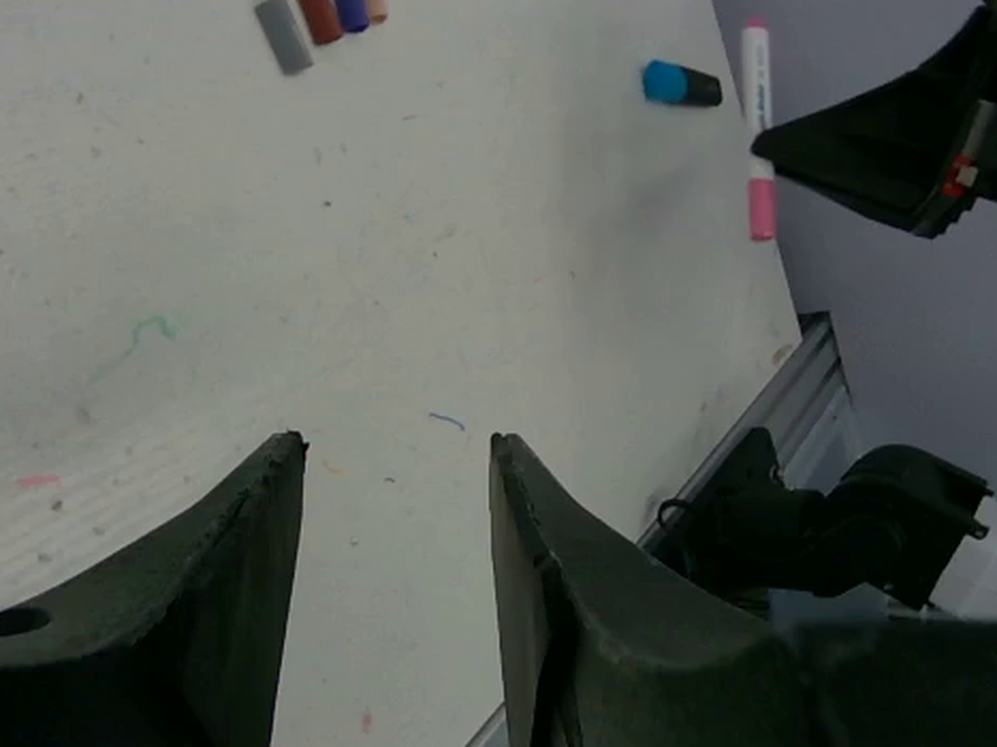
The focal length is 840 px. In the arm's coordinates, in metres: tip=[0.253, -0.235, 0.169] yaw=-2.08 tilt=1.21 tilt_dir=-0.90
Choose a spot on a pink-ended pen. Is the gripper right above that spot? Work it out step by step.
Pink-ended pen: at (761, 195)
Spot straight below the gripper: (52, 456)
Error right in the picture ≈ 0.289 m
Error up in the picture ≈ 0.133 m
Picture right, in the arm's axes = (cos(yaw), sin(yaw)) = (cos(-2.08), sin(-2.08)) = (-0.487, -0.873)
Picture up, in the arm's axes = (-sin(yaw), cos(yaw)) = (0.873, -0.487)
Move = error right × picture right + error up × picture up = 0.289 × (-0.487, -0.873) + 0.133 × (0.873, -0.487) = (-0.025, -0.317) m
New position = tip + move = (0.253, -0.235) + (-0.025, -0.317) = (0.228, -0.552) m
Distance to move = √((-0.025)² + (-0.317)²) = 0.318 m
Lined up (within 0.02 m)? 0.318 ≥ 0.02, so no
